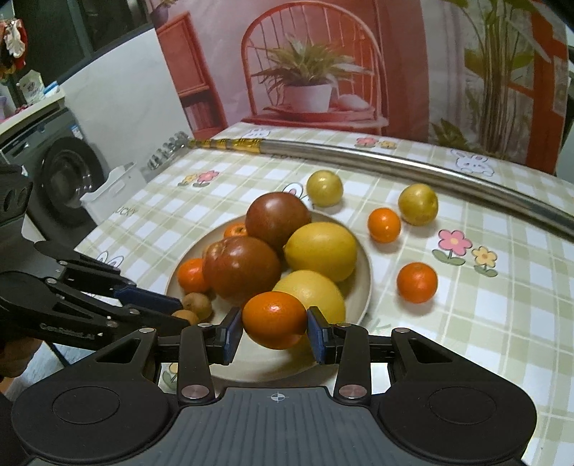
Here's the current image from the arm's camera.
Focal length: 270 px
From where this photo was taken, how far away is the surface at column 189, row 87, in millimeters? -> 853 mm
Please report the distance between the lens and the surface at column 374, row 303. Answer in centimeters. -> 24.0 cm
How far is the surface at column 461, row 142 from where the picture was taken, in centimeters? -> 55.9 cm
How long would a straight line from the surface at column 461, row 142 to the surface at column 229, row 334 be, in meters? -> 0.770 m
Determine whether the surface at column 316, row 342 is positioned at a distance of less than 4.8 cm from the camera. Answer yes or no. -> no
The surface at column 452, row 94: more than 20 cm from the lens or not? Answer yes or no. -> yes
